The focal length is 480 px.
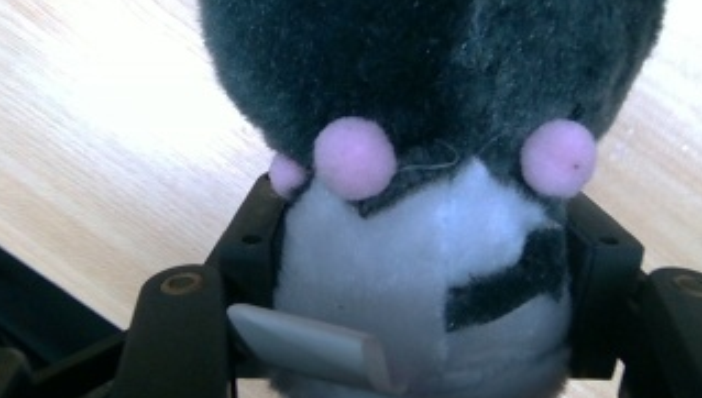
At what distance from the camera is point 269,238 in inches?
3.11

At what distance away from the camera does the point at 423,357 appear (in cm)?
6.5

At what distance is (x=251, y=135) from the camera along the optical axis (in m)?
0.19

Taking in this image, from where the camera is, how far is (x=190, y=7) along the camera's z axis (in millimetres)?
180

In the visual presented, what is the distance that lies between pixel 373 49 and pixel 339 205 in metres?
0.02

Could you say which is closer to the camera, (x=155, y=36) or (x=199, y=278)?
(x=199, y=278)

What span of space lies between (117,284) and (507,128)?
0.20 metres

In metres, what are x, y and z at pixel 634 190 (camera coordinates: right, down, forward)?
(0.106, -0.003, 0.173)

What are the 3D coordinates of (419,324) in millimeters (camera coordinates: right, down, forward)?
(9, 17, 64)

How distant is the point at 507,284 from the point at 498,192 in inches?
0.51

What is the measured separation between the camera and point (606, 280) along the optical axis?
0.07m

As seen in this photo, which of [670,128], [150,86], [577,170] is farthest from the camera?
[150,86]

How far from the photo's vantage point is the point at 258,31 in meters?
0.06

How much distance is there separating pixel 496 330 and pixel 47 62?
20.2 cm

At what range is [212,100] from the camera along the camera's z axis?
0.612ft

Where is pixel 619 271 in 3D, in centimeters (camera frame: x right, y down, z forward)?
(4.2, 1.1, 7.3)

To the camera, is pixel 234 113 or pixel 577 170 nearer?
pixel 577 170

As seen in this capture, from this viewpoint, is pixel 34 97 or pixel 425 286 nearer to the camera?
pixel 425 286

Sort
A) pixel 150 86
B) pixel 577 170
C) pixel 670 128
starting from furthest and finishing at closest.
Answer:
1. pixel 150 86
2. pixel 670 128
3. pixel 577 170

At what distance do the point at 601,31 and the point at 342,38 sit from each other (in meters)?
0.03

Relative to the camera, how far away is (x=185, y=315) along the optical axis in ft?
0.21

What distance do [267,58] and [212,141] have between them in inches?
5.20

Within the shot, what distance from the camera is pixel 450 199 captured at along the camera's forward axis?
6.3 centimetres
